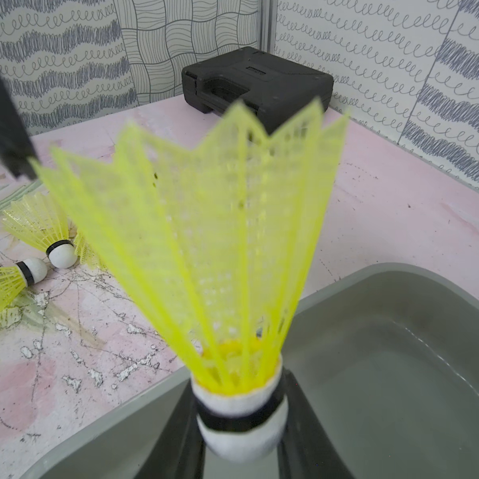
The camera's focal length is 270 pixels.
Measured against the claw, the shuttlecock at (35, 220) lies left.
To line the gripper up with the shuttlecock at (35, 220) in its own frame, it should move 8.8 in to the left and 1.2 in down.
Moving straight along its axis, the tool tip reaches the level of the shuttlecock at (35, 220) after 8.0 in.
